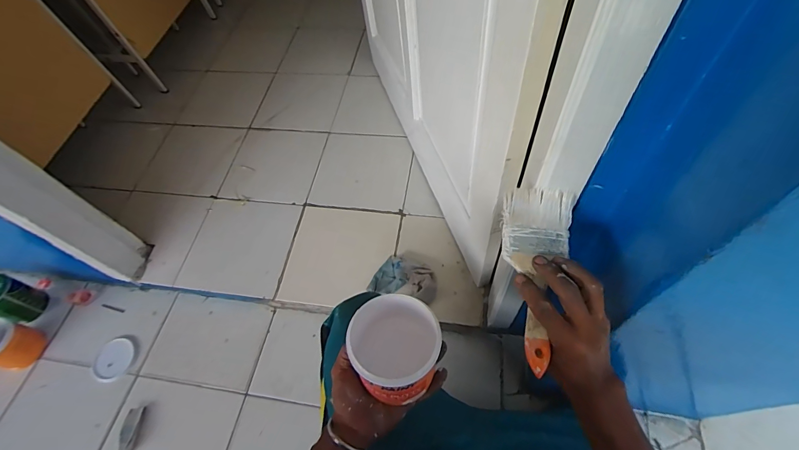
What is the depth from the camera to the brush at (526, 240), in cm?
42.3
